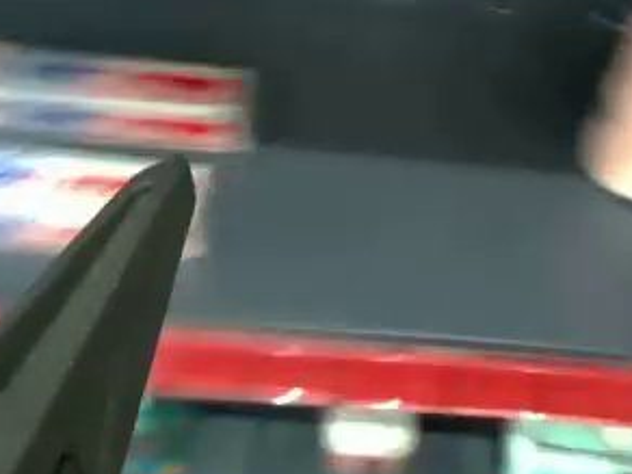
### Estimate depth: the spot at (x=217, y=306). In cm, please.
40.0 cm, roughly.

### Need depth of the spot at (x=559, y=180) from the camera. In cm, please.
Looks like 45.1 cm.

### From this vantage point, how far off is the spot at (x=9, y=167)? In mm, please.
The camera is 411 mm from the spot at (x=9, y=167).

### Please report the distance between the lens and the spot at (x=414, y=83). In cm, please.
Roughly 50.7 cm.

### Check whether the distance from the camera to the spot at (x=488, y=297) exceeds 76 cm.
no

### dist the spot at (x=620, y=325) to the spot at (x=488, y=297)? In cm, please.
Best guess: 7.6 cm.

